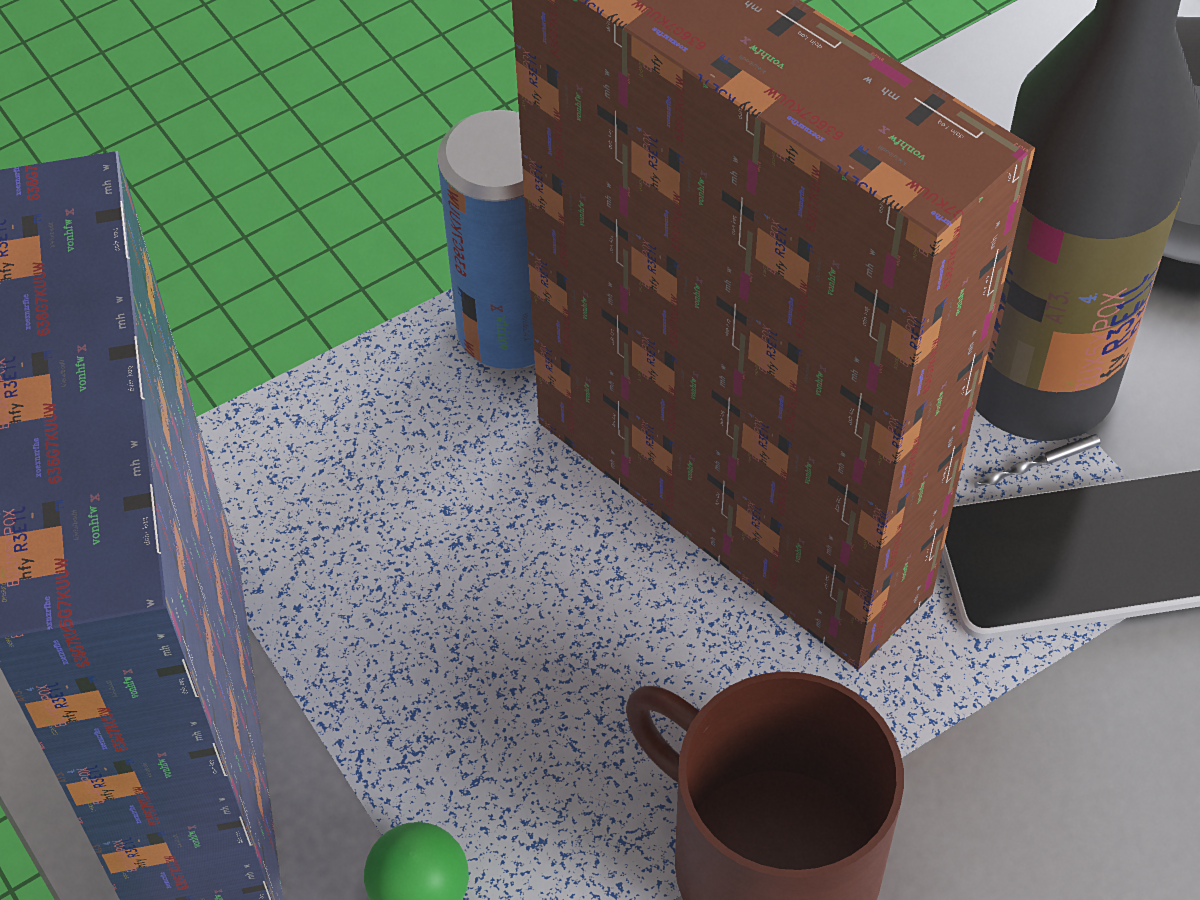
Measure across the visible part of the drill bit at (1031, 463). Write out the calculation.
Physical size ≈ 6.6 cm
Endpoints: (974, 485), (1099, 438)
Size in pixels = √((1099 - 974)² + (485 - 438)²) = 134 px
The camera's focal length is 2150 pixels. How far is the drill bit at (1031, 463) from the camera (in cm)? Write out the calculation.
Distance from the camera = focal length × physical size / size in pixels = 2150 × 6.6 / 134 = 105.9 cm
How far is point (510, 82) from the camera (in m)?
1.993
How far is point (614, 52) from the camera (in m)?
0.773
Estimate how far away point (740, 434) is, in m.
0.890
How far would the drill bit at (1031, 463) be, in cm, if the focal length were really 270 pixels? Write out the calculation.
Distance from the camera = focal length × physical size / size in pixels = 270 × 6.6 / 134 = 13.3 cm
